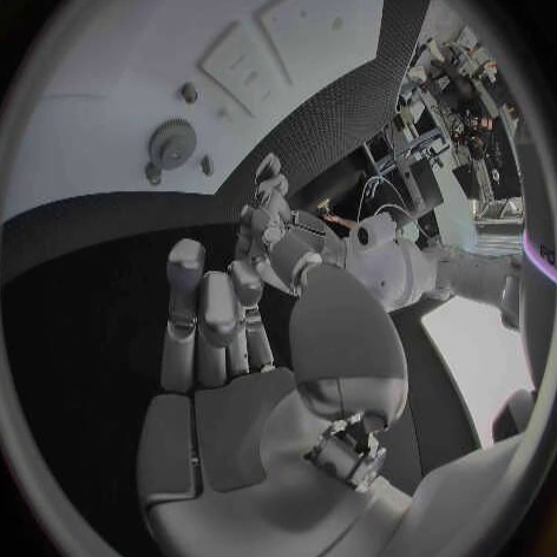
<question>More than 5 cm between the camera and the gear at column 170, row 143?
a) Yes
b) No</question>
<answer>a) Yes</answer>
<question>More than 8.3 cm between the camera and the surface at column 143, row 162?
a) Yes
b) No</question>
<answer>a) Yes</answer>
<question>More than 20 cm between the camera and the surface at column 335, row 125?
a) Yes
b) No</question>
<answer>a) Yes</answer>
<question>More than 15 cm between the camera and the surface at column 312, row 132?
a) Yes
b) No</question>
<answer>a) Yes</answer>
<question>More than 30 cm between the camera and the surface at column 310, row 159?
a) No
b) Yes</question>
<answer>b) Yes</answer>
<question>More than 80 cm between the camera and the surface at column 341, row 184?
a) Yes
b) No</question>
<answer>a) Yes</answer>
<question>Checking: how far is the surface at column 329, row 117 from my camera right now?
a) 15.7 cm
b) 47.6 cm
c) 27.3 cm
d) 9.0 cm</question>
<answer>c) 27.3 cm</answer>
